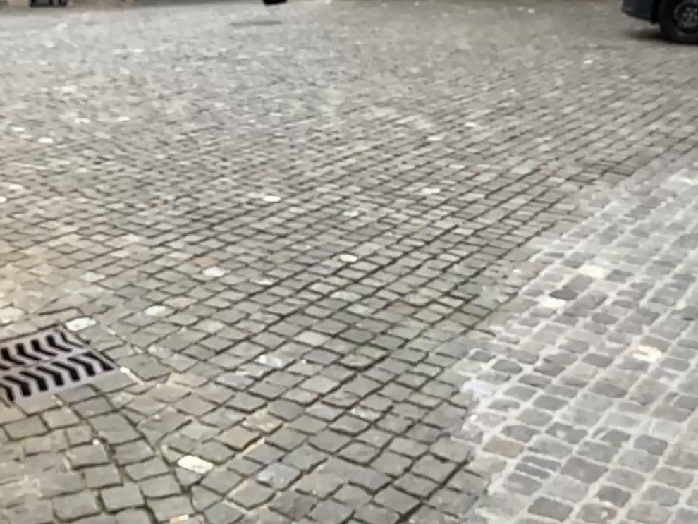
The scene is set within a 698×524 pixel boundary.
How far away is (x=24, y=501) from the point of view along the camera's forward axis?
2.86 metres

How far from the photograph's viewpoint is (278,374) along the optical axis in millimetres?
3640

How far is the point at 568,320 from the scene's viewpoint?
4.25 m

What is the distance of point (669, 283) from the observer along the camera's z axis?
15.7 feet

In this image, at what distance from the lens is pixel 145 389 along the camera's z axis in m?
3.49

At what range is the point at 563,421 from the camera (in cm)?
342

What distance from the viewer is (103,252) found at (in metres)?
4.74

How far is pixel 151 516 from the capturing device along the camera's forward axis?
2.80 meters

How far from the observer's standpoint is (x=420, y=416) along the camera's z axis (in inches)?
134
